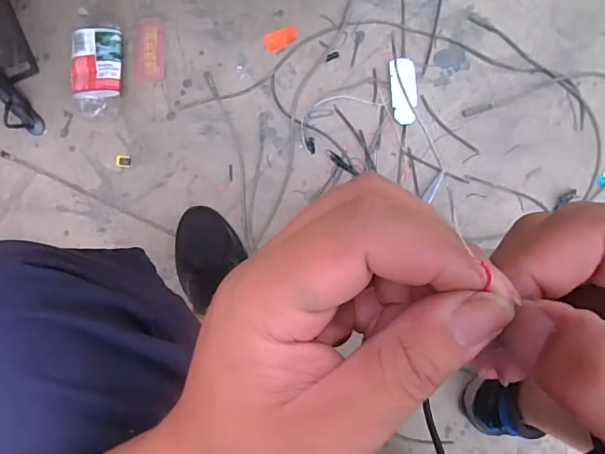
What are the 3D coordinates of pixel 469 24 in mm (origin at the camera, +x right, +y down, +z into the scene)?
(235, -284, 724)

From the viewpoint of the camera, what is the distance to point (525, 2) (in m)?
0.726

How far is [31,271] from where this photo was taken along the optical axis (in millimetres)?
250

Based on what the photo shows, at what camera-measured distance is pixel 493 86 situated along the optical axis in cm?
71.4

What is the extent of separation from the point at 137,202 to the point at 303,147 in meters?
0.268

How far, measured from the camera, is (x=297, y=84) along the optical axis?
0.724 m

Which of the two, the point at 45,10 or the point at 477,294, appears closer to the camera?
the point at 477,294

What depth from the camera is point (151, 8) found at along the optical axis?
73.3 cm

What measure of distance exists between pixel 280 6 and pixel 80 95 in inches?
12.67

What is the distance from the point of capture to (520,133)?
0.722 meters

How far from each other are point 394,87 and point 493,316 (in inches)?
25.11

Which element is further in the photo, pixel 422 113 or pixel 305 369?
pixel 422 113

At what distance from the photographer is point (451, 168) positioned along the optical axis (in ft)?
2.358

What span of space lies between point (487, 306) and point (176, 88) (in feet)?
2.270

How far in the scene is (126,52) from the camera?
2.398ft

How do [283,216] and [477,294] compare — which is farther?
[283,216]

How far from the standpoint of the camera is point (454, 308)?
12.2 cm

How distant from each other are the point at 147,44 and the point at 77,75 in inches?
4.43

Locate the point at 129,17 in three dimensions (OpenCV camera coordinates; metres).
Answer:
(-0.260, -0.307, 0.729)

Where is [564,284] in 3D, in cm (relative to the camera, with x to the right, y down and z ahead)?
(7.2, 1.6, 13.3)

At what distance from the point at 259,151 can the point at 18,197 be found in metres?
0.388
